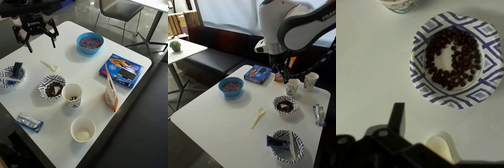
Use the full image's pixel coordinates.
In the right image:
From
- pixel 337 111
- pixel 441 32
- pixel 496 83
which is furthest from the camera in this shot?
pixel 337 111

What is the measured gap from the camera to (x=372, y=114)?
0.395m

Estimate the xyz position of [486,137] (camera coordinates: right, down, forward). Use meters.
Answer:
(0.114, 0.093, 0.388)

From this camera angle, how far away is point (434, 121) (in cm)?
39.1

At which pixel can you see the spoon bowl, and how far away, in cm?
(437,145), 39.3 cm

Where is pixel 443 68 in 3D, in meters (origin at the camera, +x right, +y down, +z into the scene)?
(0.040, -0.026, 0.384)

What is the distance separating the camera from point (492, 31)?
0.344m

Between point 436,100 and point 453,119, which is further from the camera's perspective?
point 453,119

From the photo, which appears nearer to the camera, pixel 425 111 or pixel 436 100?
pixel 436 100

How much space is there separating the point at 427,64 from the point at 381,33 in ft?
0.309

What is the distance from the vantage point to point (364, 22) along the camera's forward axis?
38.6cm

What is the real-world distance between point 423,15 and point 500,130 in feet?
0.775

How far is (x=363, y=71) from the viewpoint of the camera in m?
0.392

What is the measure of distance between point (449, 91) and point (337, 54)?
20.2 centimetres

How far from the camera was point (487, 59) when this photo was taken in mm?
371

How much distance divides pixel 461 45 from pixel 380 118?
187 millimetres

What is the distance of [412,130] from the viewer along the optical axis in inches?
15.50

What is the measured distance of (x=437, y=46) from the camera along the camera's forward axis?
1.236 feet
